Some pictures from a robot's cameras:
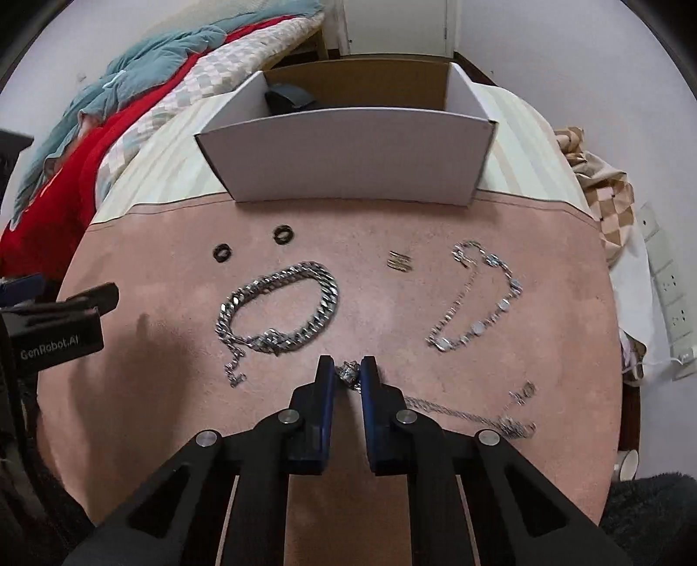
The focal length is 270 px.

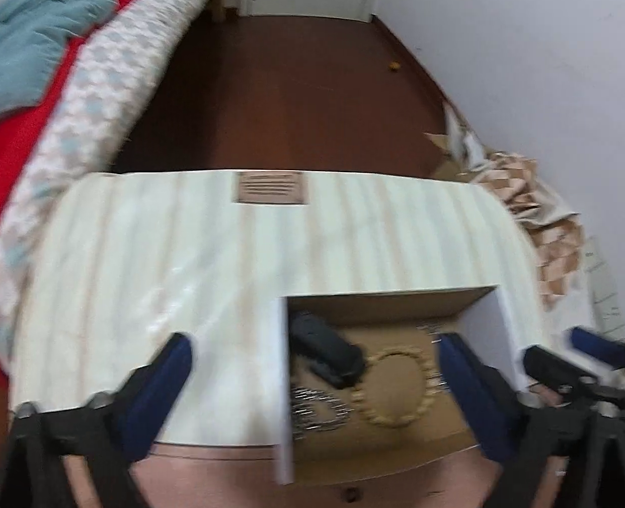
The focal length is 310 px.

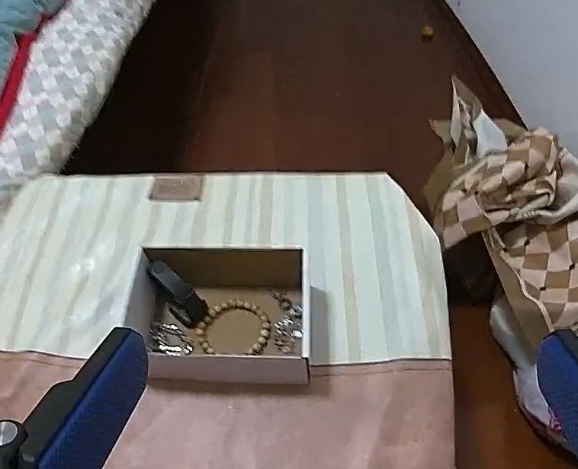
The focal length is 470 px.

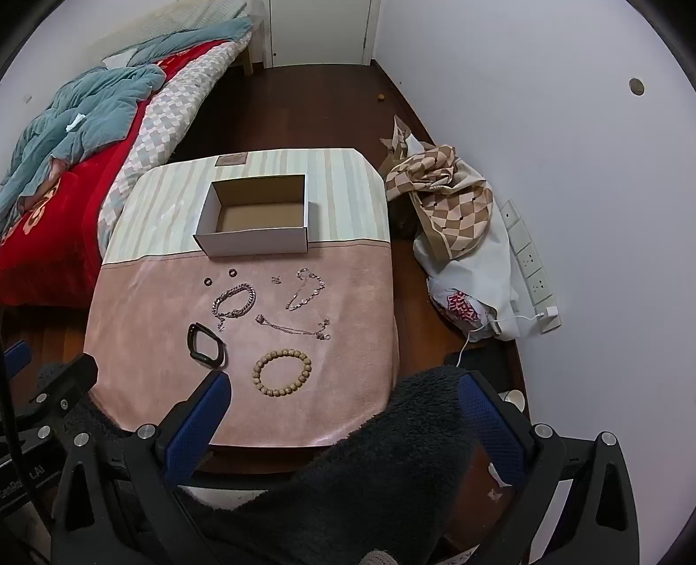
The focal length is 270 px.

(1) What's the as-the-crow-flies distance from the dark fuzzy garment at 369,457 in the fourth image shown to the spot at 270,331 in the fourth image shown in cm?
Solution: around 22.8 cm
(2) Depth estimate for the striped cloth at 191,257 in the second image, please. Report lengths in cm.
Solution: around 27.6 cm
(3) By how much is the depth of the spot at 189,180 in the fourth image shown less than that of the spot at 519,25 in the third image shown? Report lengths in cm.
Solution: 65.2 cm
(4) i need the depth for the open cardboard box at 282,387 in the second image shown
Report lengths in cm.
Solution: around 17.0 cm
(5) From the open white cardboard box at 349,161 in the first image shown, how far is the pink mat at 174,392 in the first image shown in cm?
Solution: around 17.9 cm
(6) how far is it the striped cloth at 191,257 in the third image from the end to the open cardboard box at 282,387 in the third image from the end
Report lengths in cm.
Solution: around 16.2 cm
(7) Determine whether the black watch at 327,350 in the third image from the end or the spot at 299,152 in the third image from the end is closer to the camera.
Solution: the black watch at 327,350 in the third image from the end
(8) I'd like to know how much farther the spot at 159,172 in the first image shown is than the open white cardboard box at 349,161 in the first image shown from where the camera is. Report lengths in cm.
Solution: around 9.5 cm
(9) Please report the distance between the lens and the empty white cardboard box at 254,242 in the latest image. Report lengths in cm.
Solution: around 40.8 cm
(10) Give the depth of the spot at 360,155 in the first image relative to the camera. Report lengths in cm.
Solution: around 14.4 cm
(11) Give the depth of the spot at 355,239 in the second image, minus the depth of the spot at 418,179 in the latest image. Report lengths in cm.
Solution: -50.9 cm
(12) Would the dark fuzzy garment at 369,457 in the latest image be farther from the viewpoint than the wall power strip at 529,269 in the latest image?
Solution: no
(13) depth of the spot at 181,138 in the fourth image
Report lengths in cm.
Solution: around 67.7 cm
